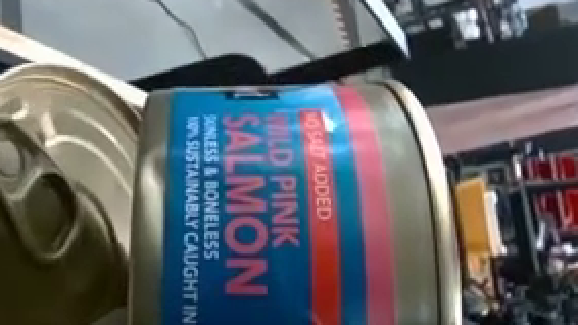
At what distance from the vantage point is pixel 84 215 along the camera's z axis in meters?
0.146

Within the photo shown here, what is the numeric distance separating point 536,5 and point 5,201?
5488 mm

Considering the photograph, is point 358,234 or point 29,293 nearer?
point 358,234

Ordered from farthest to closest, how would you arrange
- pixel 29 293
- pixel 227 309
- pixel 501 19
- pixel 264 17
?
pixel 501 19 → pixel 264 17 → pixel 29 293 → pixel 227 309

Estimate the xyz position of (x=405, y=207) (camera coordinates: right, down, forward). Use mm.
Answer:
(16, 6, 95)

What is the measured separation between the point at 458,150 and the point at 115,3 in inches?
163.56

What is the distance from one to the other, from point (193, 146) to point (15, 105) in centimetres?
5.8

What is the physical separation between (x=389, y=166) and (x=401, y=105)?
1.4cm

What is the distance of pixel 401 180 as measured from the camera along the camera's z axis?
0.317ft

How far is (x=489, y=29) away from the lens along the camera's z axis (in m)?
5.390

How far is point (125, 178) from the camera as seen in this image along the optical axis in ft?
0.531

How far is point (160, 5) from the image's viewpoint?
7.606ft

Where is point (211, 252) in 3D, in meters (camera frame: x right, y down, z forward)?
(-0.011, 0.012, 0.089)

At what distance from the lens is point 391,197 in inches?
3.75

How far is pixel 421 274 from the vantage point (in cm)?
9.2

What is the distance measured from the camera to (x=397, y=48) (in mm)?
273

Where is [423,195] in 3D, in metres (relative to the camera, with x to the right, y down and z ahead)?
(0.019, 0.005, 0.096)

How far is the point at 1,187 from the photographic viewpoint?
4.93 inches

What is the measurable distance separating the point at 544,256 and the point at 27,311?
308.7cm

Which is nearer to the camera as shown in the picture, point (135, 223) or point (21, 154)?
point (135, 223)

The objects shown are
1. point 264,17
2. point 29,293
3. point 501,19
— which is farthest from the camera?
point 501,19

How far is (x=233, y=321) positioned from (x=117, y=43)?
79.48 inches

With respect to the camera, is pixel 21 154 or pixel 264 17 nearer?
pixel 21 154
